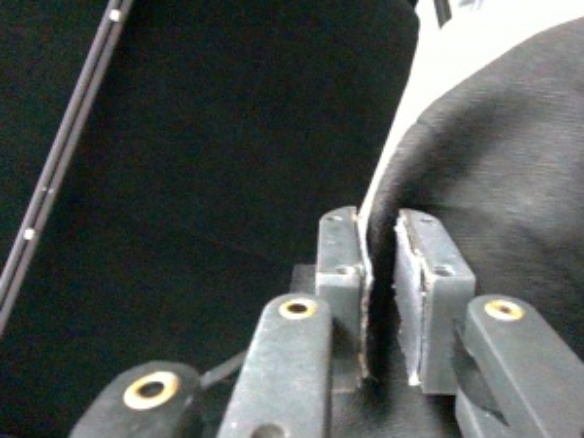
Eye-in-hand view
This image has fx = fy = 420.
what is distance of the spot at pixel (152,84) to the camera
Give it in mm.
1120
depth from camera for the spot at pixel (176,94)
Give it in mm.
1149
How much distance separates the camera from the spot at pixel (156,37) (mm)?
1097
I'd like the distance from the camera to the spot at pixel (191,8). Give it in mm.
1117
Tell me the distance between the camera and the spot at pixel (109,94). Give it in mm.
1082
